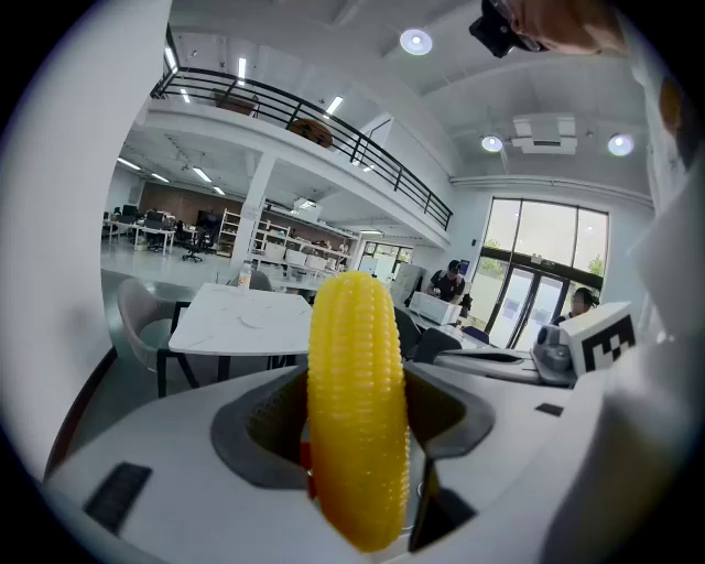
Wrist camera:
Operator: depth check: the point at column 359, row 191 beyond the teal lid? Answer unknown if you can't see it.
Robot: unknown
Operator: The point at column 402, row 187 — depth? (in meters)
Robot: 3.70 meters
